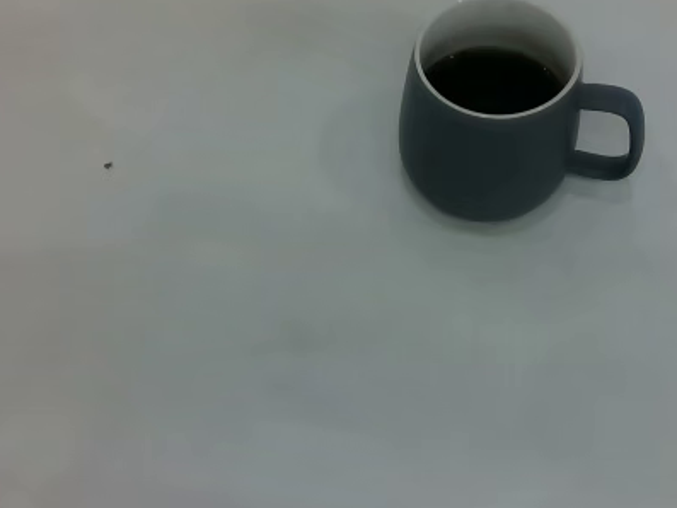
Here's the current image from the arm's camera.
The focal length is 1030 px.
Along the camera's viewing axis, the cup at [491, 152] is 51.4 cm out.
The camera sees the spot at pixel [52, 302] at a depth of 54.9 cm.
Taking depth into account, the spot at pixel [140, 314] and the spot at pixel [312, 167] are 13.0 cm apart.
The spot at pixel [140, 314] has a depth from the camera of 54.4 cm.
